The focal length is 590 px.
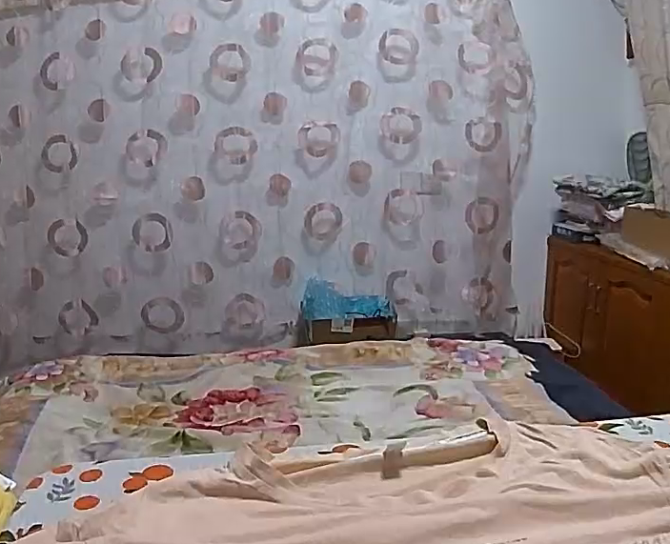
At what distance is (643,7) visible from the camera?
2023 millimetres

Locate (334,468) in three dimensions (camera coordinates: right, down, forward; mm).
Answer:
(0, 152, 442)

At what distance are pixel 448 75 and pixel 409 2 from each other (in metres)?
0.34

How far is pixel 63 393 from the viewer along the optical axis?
125.2cm

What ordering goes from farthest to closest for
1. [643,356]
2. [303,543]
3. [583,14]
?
[583,14], [643,356], [303,543]

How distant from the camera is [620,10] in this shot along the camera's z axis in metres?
2.35

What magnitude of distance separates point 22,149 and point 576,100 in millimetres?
2250

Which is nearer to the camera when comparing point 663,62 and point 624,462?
point 624,462

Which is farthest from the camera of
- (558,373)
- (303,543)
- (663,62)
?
(663,62)

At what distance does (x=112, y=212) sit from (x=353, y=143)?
3.064 ft

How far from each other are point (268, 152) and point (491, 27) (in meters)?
1.06

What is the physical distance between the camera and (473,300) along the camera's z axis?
7.860 feet

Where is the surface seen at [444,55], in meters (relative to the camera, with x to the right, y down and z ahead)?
(0.434, -0.885, 2.237)

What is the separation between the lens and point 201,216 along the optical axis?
2.18 metres

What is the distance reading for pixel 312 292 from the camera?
7.442 feet

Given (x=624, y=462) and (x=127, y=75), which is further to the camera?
(x=127, y=75)

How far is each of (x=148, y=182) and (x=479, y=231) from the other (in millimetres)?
1299

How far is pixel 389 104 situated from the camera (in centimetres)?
223.8

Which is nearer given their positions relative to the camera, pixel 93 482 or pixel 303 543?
pixel 303 543

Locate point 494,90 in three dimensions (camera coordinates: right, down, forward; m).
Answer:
(0.640, -0.765, 2.287)

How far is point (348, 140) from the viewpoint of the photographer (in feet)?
7.34

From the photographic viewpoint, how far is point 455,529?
36.6cm

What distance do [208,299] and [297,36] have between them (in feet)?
3.52
